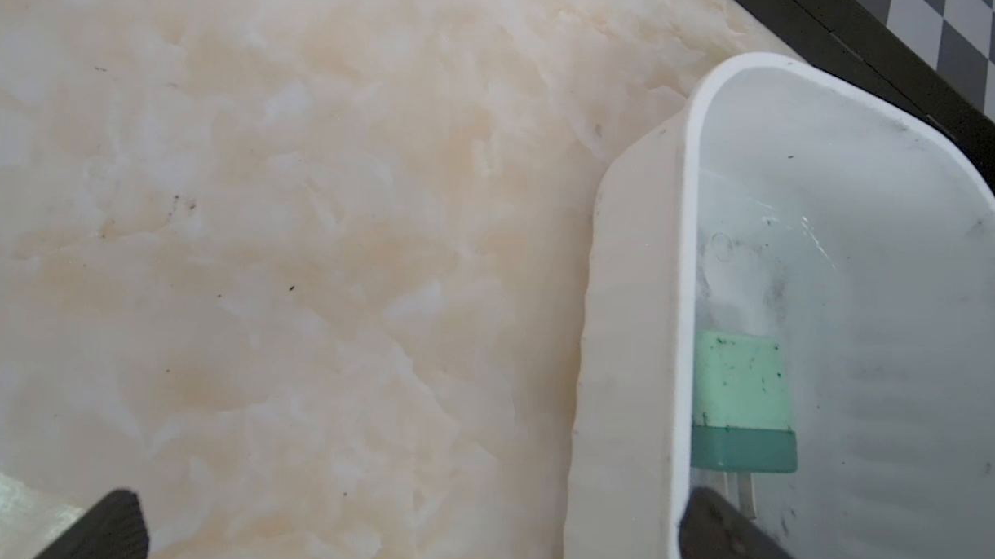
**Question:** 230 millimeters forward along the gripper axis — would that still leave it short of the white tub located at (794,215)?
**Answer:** Nope.

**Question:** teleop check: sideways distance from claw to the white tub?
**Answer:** Right by 173 millimeters.

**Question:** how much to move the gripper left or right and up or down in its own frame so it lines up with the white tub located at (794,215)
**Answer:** Right by 173 millimeters / down by 26 millimeters.

